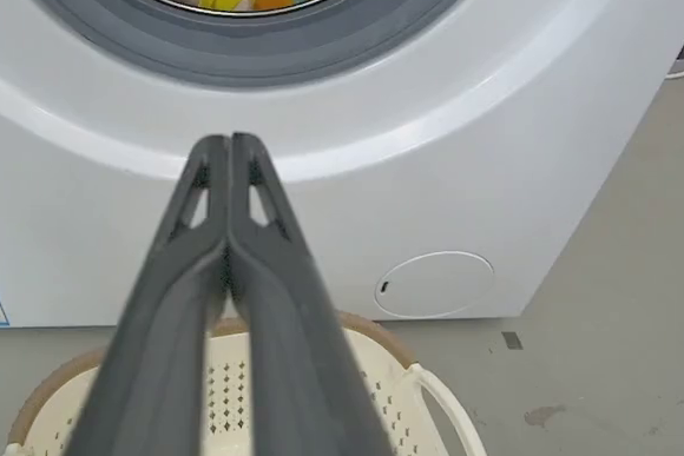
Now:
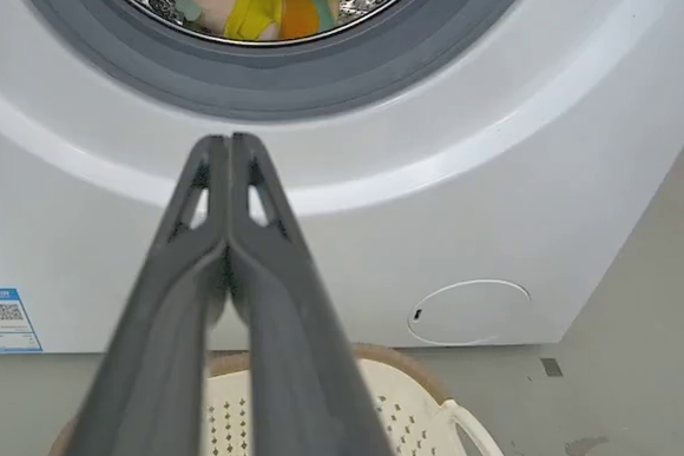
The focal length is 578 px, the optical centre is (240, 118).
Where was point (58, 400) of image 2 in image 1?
[23, 373]
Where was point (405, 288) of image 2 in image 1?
[373, 259]
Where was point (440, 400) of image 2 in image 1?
[406, 364]
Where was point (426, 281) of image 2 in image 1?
[393, 252]
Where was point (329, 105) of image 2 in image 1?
[303, 72]
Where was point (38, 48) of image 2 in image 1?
[11, 7]
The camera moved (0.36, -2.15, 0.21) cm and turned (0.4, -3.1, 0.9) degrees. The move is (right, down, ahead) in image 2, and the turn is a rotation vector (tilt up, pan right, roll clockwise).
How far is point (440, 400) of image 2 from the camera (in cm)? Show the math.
Match in image 1: (406, 364)
Lens distortion: small
Corrected for the turn = (406, 364) rotated by (-0.4, 3.1, -0.9) degrees = (445, 370)
Shift in y = 370 - 400 = -30 px
Pixels from centre = 370 - 118 = 252 px
Depth = (focal length * move down - pixels from centre * move ahead) / shift = (578 * (-2.15) - 252 * 0.21) / (-30) = (-1242.7 - 52.92) / (-30) = -1295.62 / (-30) = 43.2 cm
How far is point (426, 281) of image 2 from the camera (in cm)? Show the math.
Match in image 1: (393, 252)
Lens distortion: small
Corrected for the turn = (393, 252) rotated by (-0.4, 3.1, -0.9) degrees = (429, 256)
Shift in y = 256 - 281 = -25 px
Pixels from centre = 256 - 118 = 138 px
Depth = (focal length * move down - pixels from centre * move ahead) / shift = (578 * (-2.15) - 138 * 0.21) / (-25) = (-1242.7 - 28.98) / (-25) = -1271.68 / (-25) = 50.9 cm
